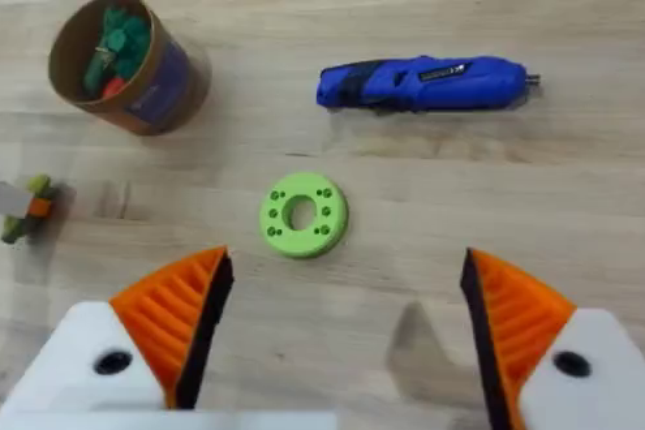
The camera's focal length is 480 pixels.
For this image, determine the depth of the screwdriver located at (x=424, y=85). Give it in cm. That's 45.7 centimetres.
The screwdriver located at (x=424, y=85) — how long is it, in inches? Somewhere around 8.1 inches.
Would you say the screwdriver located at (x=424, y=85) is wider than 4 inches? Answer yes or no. No.
